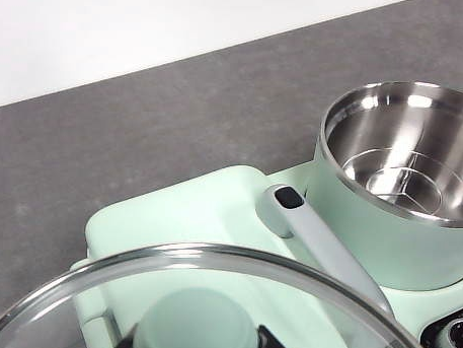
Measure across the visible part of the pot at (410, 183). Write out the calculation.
True span ≈ 17.0 cm
Edge pixels: (410, 82), (410, 289)
Apparent span = 289 − 82 = 207 px
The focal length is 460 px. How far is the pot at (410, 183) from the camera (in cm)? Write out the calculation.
Distance from the camera = focal length × true span / apparent span = 460 × 17.0 / 207 = 37.8 cm
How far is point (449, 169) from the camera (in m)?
0.39
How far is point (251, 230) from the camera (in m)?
0.36
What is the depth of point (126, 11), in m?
0.60
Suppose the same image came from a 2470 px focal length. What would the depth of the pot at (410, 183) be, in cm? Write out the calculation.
Distance from the camera = focal length × true span / apparent span = 2470 × 17.0 / 207 = 202.9 cm
